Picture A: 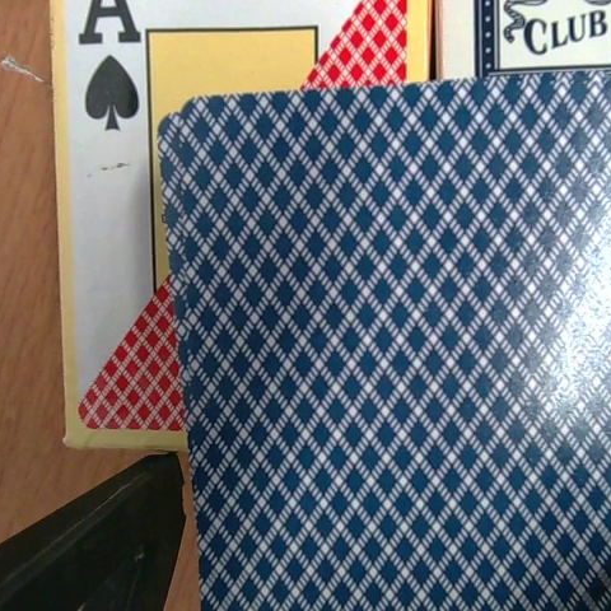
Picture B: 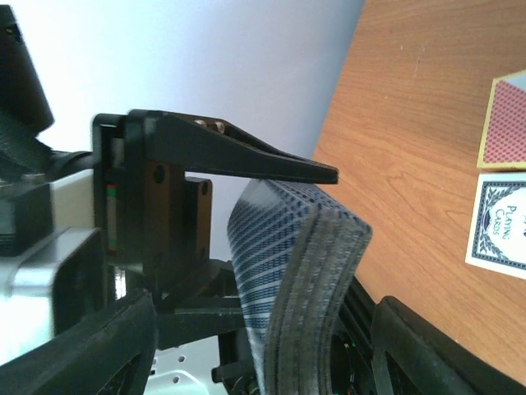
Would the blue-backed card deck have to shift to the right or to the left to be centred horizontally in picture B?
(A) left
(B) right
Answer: A
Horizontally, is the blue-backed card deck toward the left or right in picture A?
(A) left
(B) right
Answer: B
